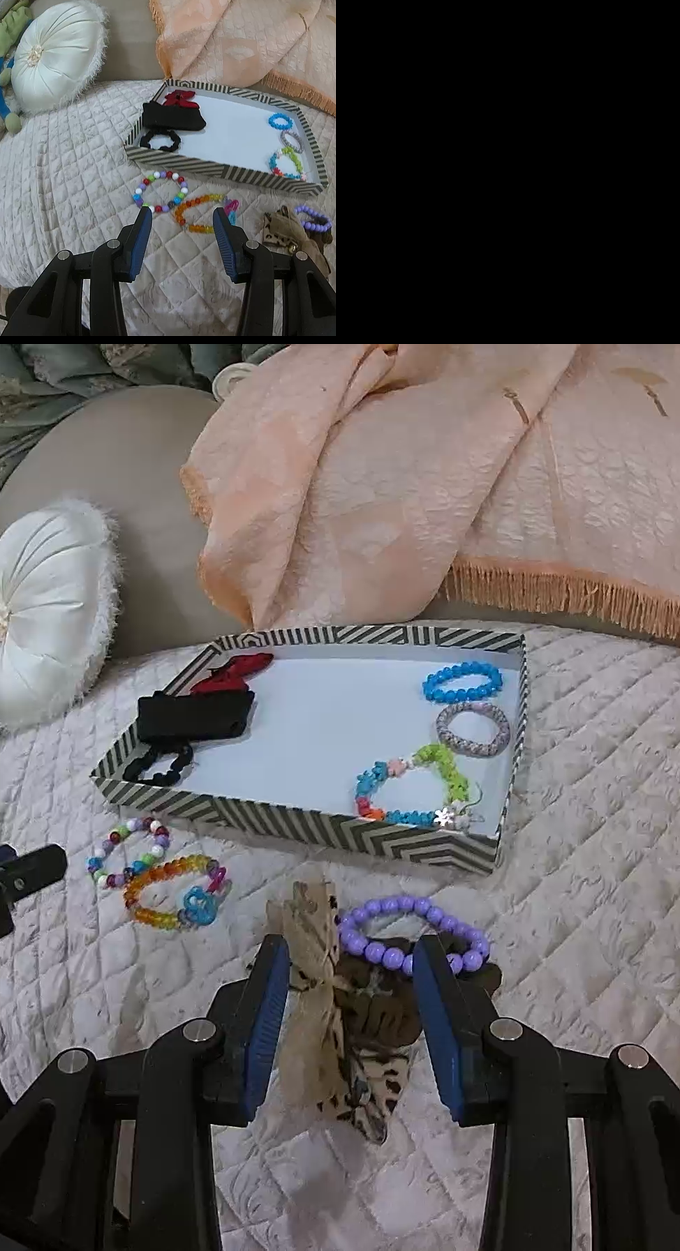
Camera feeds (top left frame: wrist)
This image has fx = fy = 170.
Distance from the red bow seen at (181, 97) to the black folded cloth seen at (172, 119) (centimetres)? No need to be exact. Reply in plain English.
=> 8 centimetres or so.
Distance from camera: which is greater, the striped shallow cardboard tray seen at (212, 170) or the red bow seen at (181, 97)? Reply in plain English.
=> The red bow.
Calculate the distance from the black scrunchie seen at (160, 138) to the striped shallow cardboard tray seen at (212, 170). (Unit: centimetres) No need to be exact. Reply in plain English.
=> I get 11 centimetres.
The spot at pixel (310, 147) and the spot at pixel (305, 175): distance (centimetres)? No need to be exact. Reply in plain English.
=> Roughly 7 centimetres in a straight line.
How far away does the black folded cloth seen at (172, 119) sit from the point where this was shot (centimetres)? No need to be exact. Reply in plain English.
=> That's 29 centimetres.
